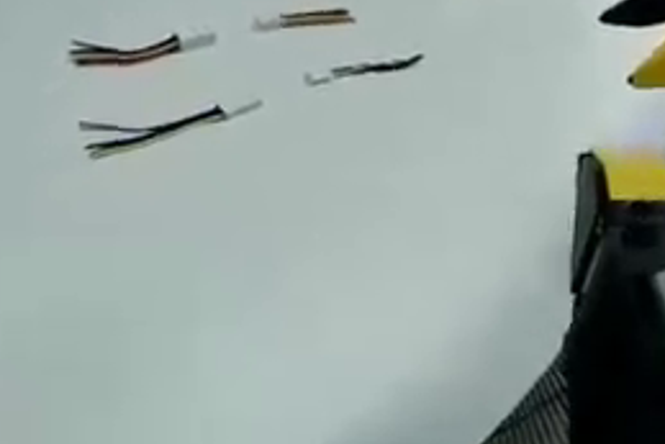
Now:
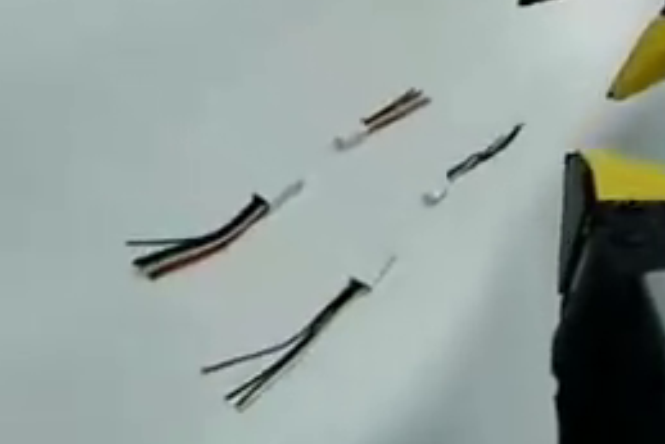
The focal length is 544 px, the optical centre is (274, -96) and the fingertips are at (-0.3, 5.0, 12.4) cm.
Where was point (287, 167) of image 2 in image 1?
[207, 23]
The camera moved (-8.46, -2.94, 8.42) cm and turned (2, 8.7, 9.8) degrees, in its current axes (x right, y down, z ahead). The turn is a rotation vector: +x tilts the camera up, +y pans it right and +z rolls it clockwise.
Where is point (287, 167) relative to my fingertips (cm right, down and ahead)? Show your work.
Match in image 1: (207, 23)
Lens distortion: large, but it has little effect on this depth
With the camera's turn undone = (207, 23) rotated by (-2, -8.7, -9.8) degrees = (144, 64)
Disparity in x = 144 - 287 = -143 px
Pixels from centre = 144 - 274 = -130 px
Depth = (focal length × move right - pixels from centre × move ahead) / disparity = (544 × (-8.46) - (-130) × 8.42) / (-143) = (-4602.24 - (-1094.6)) / (-143) = -3507.64 / (-143) = 24.5 cm
Right of the camera ≈ 0.6 cm
Down from the camera ≈ 12.9 cm
Offset = (right, down, depth) - fingertips = (0.6, 12.9, 24.5) - (-0.3, 5.0, 12.4) = (0.9, 7.9, 12.1) cm
Is that point where the fingertips would close? no
